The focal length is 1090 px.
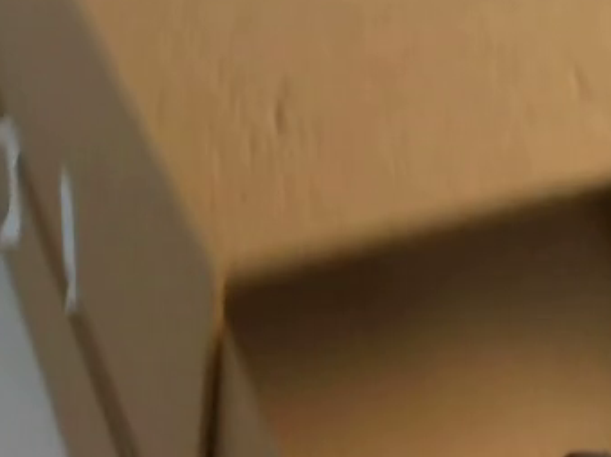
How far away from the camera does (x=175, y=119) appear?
307mm

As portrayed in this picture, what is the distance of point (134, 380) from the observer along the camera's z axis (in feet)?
1.19

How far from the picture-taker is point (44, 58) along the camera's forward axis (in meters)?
0.40

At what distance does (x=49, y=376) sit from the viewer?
0.55 m

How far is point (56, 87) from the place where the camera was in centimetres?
39.0

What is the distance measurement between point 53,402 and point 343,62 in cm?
29.7

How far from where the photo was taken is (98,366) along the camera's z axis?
422 mm

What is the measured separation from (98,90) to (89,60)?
12 mm

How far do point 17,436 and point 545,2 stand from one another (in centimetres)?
34.4

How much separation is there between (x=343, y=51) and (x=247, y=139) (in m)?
0.05

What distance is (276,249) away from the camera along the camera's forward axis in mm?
273

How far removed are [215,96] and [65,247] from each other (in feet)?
0.46

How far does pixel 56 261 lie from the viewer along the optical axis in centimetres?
46.4

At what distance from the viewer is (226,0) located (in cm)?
35.2

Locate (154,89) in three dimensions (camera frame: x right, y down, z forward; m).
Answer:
(-0.044, -0.040, 0.316)

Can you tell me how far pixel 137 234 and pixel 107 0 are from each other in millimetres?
77

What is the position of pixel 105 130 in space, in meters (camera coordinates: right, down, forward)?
(-0.062, -0.031, 0.339)

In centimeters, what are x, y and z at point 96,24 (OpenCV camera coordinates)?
(-6.4, -6.3, 33.6)

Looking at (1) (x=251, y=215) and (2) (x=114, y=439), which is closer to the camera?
(1) (x=251, y=215)
